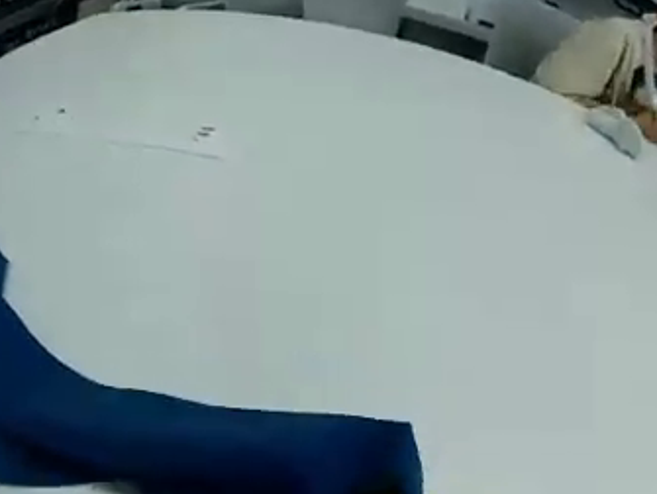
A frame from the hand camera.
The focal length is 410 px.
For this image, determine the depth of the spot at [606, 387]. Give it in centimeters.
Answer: 19.6 cm
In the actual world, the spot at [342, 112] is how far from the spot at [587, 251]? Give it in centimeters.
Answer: 27.3 cm
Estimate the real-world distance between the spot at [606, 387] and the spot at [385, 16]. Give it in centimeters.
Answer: 243.2 cm
